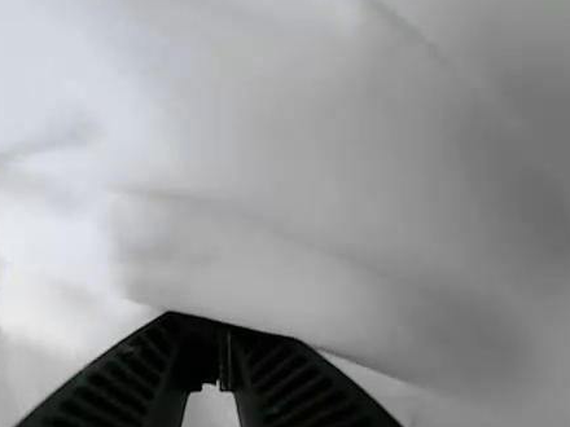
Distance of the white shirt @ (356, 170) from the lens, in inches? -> Approx. 5in.
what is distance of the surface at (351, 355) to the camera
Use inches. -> Approx. 5in.
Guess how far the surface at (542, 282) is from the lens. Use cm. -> Approx. 13cm.
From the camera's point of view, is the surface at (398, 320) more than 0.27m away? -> No.
